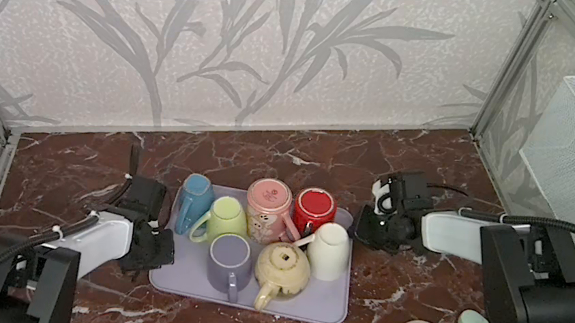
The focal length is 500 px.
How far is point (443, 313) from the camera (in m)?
0.94
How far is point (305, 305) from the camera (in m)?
0.94
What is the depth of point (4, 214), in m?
1.09
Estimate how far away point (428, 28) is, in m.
1.08
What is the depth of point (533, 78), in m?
1.09
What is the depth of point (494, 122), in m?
1.23
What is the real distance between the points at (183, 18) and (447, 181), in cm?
69.2
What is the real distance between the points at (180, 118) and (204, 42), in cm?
22.7
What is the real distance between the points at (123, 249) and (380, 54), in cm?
75.0
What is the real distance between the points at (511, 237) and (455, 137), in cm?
73.4
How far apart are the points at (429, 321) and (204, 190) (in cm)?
47.8
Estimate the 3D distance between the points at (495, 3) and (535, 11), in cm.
8.1
